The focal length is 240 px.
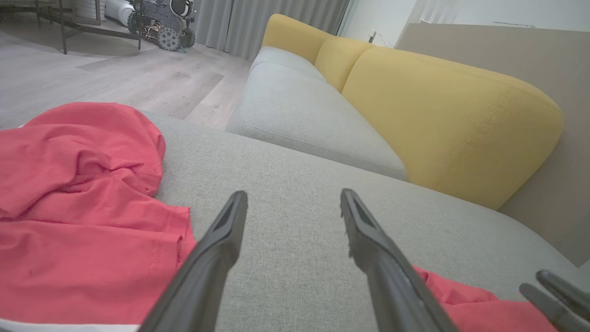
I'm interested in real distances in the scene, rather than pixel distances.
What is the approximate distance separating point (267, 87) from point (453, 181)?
705 millimetres

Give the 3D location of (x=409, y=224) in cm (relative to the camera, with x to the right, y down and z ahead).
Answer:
(17.7, 9.0, 36.2)

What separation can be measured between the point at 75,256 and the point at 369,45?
179.8cm

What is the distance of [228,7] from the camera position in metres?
3.103

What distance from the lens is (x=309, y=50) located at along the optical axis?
2.625 m

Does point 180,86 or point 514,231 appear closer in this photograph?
point 514,231

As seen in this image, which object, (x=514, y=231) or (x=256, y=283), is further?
(x=514, y=231)

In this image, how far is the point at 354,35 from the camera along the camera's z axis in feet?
8.611

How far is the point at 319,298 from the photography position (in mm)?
212

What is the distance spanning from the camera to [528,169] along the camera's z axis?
0.685 m

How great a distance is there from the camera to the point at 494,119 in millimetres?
616

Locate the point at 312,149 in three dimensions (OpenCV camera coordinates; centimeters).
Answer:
(4.8, -4.5, 65.2)

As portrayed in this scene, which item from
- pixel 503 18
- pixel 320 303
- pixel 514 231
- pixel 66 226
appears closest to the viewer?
pixel 66 226

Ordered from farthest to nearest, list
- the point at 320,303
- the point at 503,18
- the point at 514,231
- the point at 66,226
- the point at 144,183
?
1. the point at 503,18
2. the point at 514,231
3. the point at 144,183
4. the point at 320,303
5. the point at 66,226

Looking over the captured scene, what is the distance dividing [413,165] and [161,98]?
135.8cm

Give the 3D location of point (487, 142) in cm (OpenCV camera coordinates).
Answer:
(52.1, -6.3, 63.7)

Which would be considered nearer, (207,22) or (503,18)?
(503,18)

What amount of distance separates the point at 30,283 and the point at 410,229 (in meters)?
0.404

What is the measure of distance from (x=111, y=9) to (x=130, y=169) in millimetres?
3464

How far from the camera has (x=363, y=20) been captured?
2.485m

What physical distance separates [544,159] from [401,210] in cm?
63.1

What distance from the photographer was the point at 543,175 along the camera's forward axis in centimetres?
69.5

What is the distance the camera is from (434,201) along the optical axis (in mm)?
484
